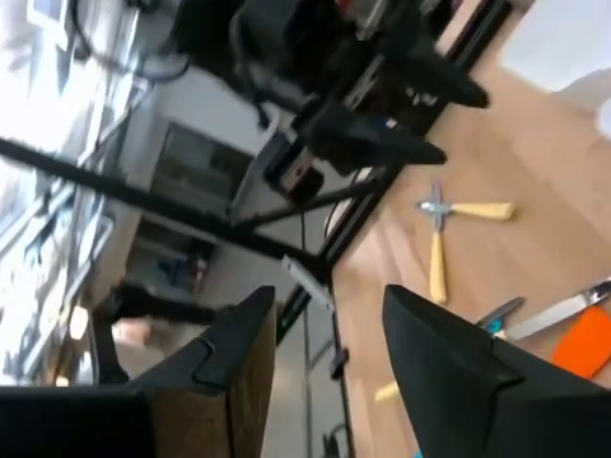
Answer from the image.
What is the depth value of the orange spatula at (589, 342)? Give it in m. Leave out the unit.
0.339
What would it take, sideways and vertically, for the arm to point at the orange spatula at (589, 342)? Give it in m.
right 0.239 / down 0.148
